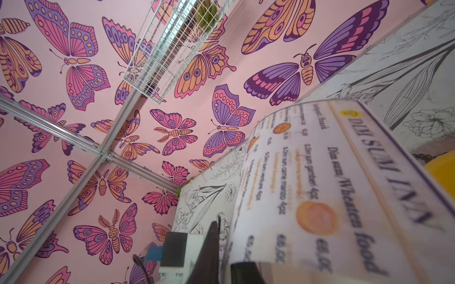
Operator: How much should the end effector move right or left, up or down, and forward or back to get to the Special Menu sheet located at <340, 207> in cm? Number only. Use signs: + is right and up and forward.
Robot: [5, 4, -2]
